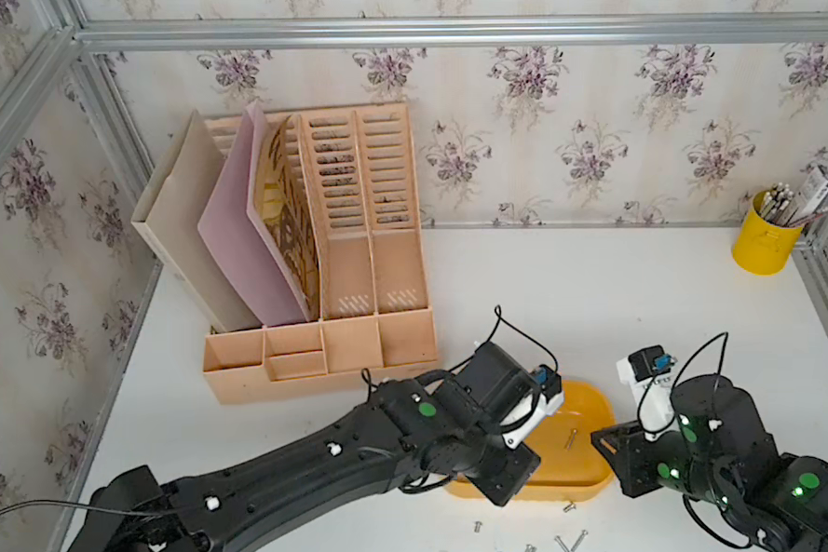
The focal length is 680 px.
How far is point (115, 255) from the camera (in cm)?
111.2
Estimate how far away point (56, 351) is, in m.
0.956
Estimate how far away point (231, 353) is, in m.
0.968
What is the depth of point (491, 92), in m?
1.078
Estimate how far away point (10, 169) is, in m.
0.863
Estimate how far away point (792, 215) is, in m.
1.101
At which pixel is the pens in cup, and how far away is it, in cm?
(797, 208), 109.5 cm
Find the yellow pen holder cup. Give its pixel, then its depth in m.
(763, 245), 1.115 m
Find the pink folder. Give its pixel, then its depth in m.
(270, 297), 0.974 m
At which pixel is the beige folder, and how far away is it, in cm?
(172, 210), 84.8 cm
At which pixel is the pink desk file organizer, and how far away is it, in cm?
(336, 210), 116.4 cm
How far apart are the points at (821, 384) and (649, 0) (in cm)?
63.4
